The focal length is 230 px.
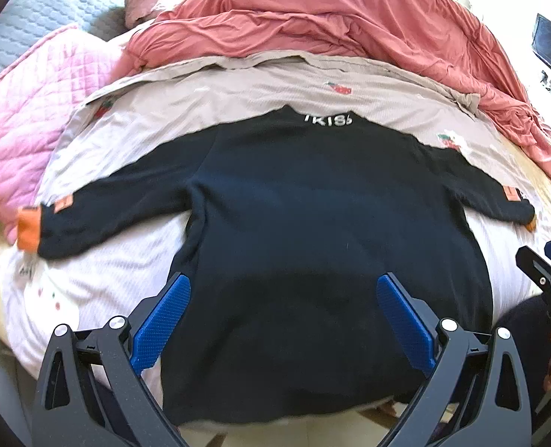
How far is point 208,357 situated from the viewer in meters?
0.179

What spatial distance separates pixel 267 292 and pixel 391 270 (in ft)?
0.447

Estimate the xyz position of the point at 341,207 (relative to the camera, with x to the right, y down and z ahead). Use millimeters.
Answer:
(81, -19, 276)

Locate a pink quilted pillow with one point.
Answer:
(32,125)

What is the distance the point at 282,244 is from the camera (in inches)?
9.39

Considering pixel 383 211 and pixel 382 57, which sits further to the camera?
pixel 382 57

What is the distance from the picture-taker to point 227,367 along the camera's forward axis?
0.585 ft

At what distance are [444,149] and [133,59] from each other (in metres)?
0.919

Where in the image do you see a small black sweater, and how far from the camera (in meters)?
(301, 229), 0.252 meters

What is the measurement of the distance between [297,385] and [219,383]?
0.237 ft

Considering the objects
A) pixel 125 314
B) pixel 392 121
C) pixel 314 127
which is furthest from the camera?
pixel 392 121

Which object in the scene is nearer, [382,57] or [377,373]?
[377,373]

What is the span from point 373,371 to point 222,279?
17.8 cm

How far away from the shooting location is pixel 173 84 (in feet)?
1.455

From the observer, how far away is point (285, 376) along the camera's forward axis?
0.588ft

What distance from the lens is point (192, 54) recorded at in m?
0.470

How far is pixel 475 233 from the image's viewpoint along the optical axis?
264 mm

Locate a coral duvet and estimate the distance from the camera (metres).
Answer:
(338, 24), 0.471 metres

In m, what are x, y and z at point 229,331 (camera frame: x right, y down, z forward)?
(-0.042, 0.099, 0.191)

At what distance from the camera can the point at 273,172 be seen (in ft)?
0.992
